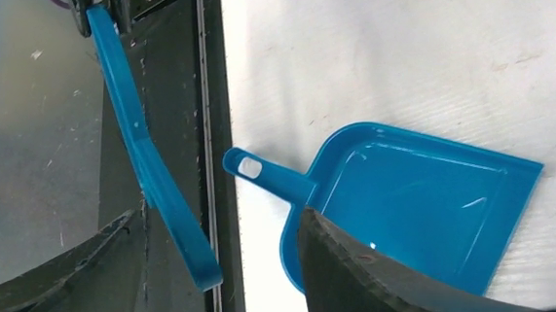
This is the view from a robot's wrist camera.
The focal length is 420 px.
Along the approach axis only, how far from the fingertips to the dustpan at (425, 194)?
Roughly 6.3 centimetres.
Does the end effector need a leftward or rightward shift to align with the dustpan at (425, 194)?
Right.
